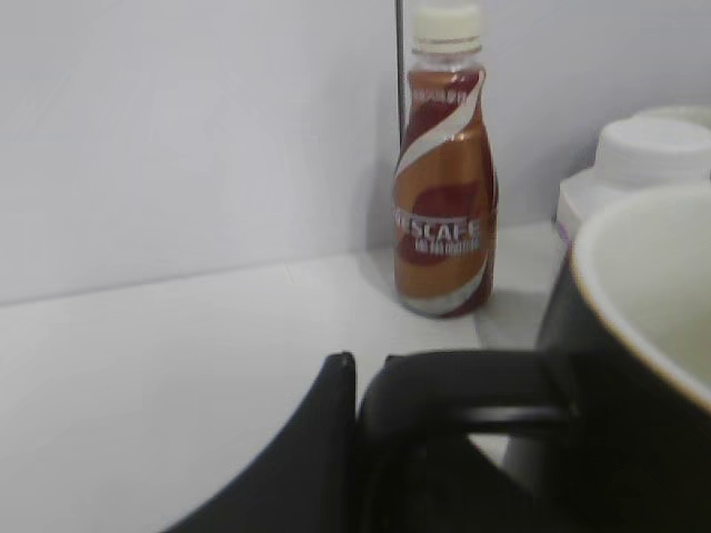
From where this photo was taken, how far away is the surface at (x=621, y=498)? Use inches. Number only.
2.9

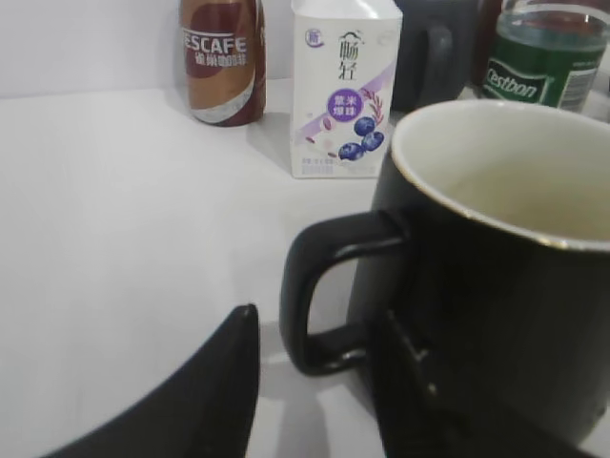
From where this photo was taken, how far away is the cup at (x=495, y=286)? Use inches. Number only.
4.3

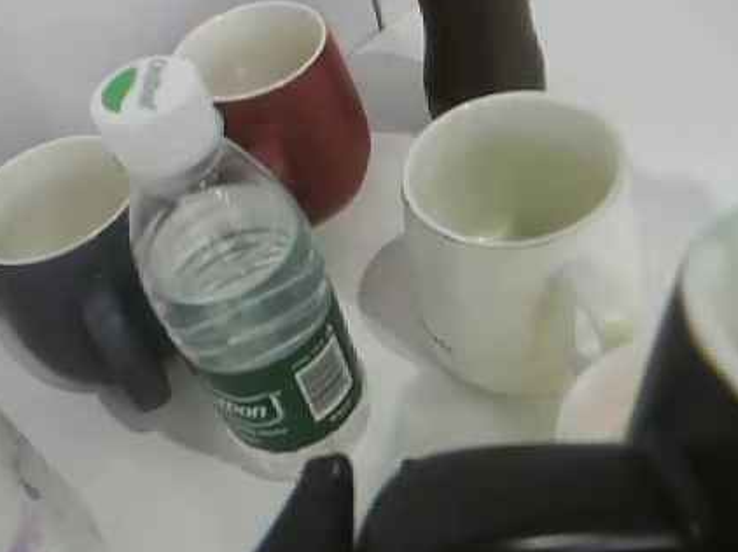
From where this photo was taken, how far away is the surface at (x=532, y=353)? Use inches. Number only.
12.8

